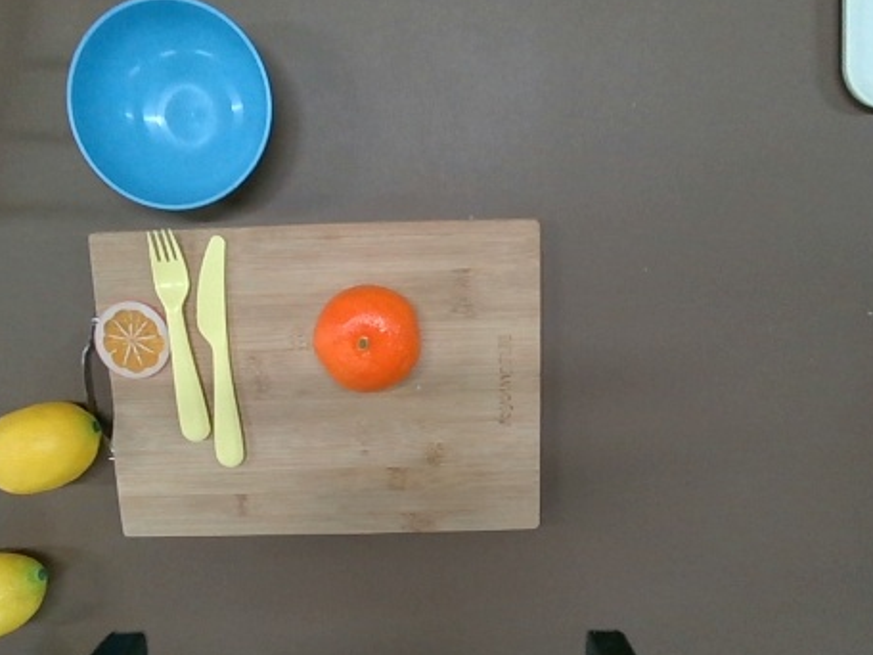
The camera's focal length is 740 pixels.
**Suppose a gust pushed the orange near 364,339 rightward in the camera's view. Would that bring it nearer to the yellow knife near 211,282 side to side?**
no

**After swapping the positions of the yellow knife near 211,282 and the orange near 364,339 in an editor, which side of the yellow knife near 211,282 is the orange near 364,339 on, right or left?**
left

